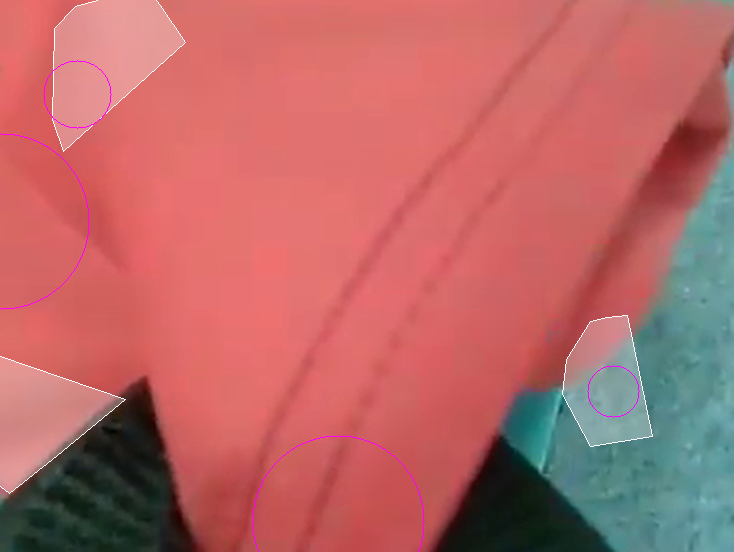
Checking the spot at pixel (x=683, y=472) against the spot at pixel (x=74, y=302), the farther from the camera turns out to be the spot at pixel (x=683, y=472).
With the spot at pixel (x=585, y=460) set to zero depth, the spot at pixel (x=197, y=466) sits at -14 cm.
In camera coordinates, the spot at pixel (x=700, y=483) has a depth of 24 cm.
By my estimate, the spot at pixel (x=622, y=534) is 24 cm from the camera.
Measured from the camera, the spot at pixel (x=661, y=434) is 24 cm away.
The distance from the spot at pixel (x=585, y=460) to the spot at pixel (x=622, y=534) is 2 cm.
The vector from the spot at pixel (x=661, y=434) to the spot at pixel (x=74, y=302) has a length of 16 cm.
